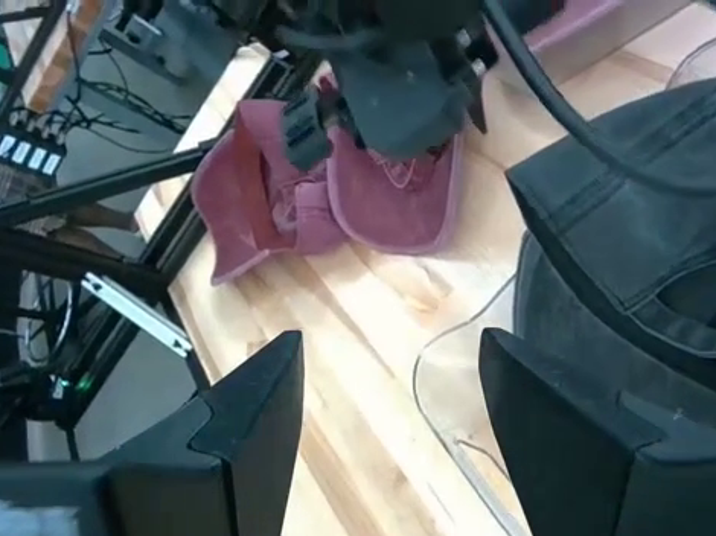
In the direction the gripper is pointing, how far off is the dark hat located at (693, 213)?
A) 12.6 centimeters
B) 5.9 centimeters
A)
Does the dark hat located at (693, 213) sit on the left-hand side of the gripper in this picture?
A) Yes
B) No
B)
